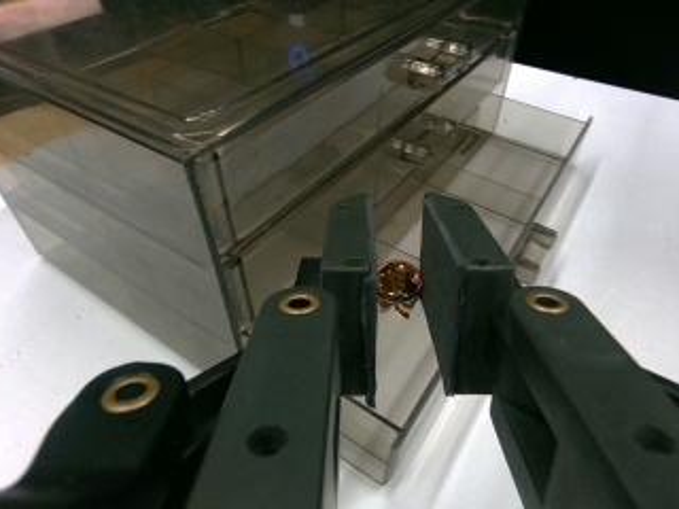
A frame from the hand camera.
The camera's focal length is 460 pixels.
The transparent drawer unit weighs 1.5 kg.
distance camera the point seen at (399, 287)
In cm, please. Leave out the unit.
9.7
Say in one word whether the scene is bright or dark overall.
Bright
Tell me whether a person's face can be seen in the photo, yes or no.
No, there is no face in view.
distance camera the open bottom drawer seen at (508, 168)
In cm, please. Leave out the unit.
27.4
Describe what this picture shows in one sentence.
A black two-fingered gripper holds or hovers around a small shiny copper-coloured object in front of a clear, smoky-tinted plastic drawer unit with its bottom drawer pulled open on a white surface.
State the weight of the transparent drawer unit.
1.5 kg
